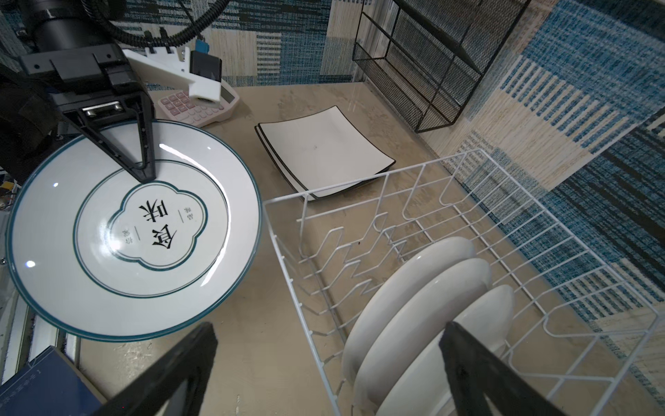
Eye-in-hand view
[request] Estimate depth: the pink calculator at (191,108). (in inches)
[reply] around 20 inches
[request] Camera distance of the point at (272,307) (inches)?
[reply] around 13 inches
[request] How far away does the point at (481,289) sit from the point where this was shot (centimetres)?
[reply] around 21 centimetres
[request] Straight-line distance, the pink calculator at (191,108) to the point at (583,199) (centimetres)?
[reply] around 79 centimetres
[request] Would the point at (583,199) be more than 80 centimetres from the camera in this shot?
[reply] no
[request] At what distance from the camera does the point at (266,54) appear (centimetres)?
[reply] around 67 centimetres
